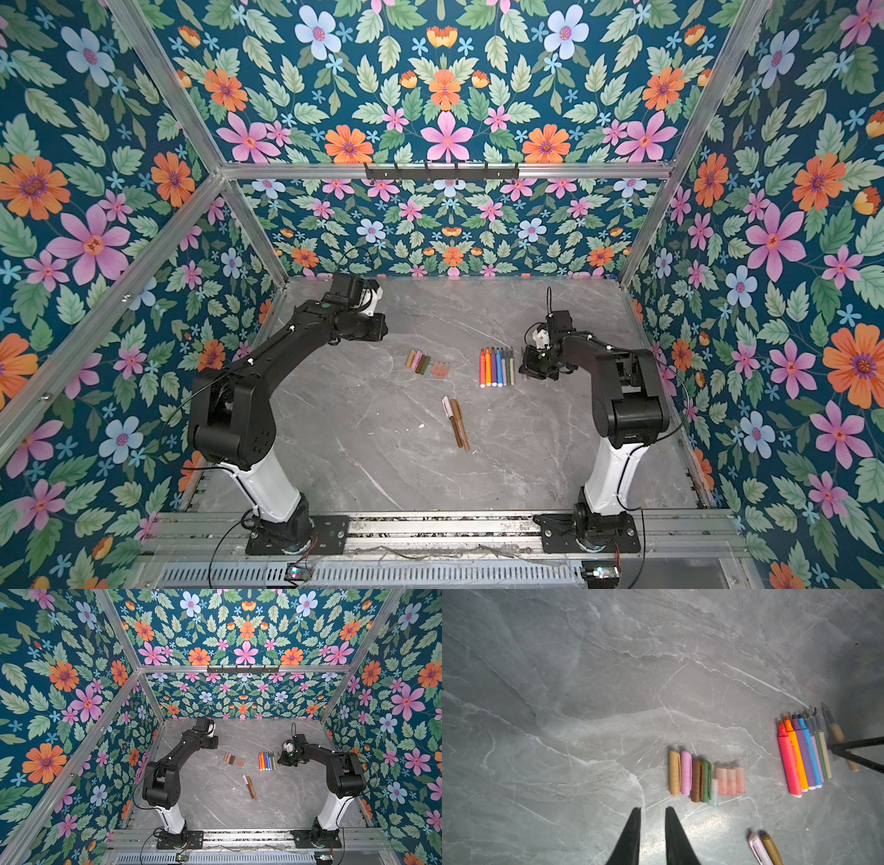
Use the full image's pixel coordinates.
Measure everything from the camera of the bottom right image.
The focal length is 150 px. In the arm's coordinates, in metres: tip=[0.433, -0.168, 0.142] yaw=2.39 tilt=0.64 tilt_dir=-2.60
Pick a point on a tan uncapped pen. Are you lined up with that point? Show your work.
Tan uncapped pen: at (836, 732)
Where the gripper would land if lowered straight down: (634, 781)
Error right in the image: about 0.387 m
Error up in the image: about 0.073 m
Image right, in the arm's axes = (cos(yaw), sin(yaw)) = (cos(2.39), sin(2.39)) = (-0.731, 0.683)
Image up, in the arm's axes = (-sin(yaw), cos(yaw)) = (-0.683, -0.731)
Move = error right * image right + error up * image up = 0.387 * (-0.731, 0.683) + 0.073 * (-0.683, -0.731) = (-0.333, 0.211) m
Goal = tip + move = (0.433, -0.168) + (-0.333, 0.211) = (0.100, 0.043) m
Length of the move = sqrt((-0.333)^2 + 0.211^2) = 0.394 m
Lined up (within 0.02 m)? 0.394 >= 0.02, so no
